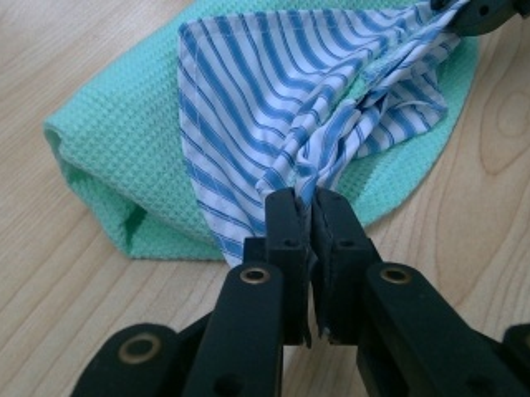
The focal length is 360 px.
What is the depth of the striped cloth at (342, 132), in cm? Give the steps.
Real span ≈ 8.7 cm
Edges: (182, 142), (429, 127)
Apparent span = √((429 - 182)² + (142 - 127)²) = 247 px
Depth = focal length · real span / apparent span = 360 · 8.7 / 247 = 12.7 cm
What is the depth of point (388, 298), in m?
0.063
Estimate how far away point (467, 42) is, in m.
0.158
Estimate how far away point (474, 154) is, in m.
0.137
